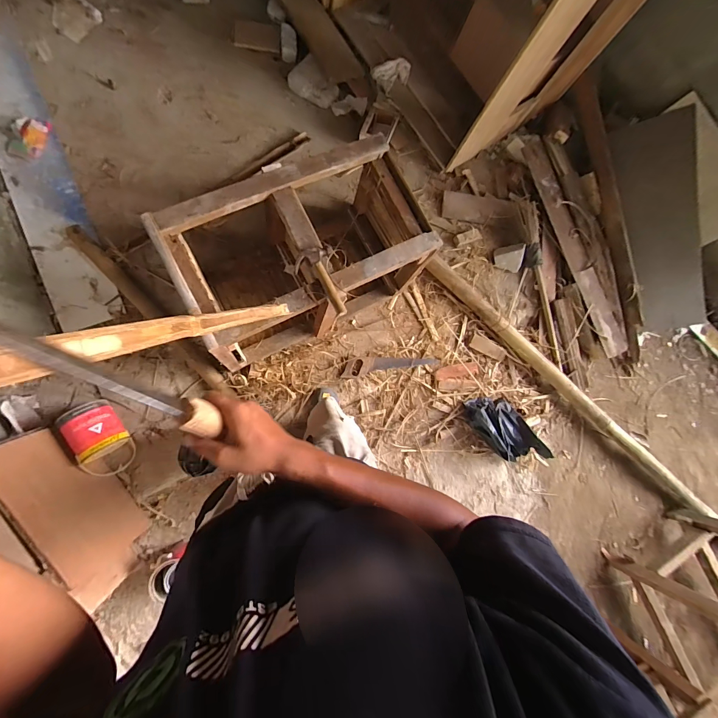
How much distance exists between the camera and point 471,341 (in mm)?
1563

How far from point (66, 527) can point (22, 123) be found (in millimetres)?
1444

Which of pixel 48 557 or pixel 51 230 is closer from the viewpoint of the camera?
pixel 48 557

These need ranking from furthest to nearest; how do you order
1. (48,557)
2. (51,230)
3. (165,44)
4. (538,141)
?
(538,141) > (165,44) > (51,230) > (48,557)

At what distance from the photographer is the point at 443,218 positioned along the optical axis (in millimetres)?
1584

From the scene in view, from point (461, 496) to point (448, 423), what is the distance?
0.327 metres

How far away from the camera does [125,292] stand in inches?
51.85

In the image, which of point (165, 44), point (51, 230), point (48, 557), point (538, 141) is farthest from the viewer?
point (538, 141)

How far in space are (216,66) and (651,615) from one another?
3.075m

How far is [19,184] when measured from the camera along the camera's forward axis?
128.1 cm

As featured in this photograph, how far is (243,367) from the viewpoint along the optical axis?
130.6cm

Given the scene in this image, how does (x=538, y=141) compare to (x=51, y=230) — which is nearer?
(x=51, y=230)

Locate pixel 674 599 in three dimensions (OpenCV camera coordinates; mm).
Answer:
(1334, 1017, 1466)

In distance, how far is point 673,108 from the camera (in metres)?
1.559

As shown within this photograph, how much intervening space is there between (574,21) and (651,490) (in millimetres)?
2073

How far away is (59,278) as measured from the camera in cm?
127.5

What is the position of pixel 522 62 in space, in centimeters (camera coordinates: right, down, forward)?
(53.9, -97.6, 114.4)

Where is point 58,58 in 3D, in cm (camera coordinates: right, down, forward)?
(-118.6, -118.6, 136.7)

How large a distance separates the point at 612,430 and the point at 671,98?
5.041ft

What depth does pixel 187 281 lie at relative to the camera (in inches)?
36.41

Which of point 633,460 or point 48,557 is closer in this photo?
point 48,557

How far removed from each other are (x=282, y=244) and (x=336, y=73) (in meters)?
0.862

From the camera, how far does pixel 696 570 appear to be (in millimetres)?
1596
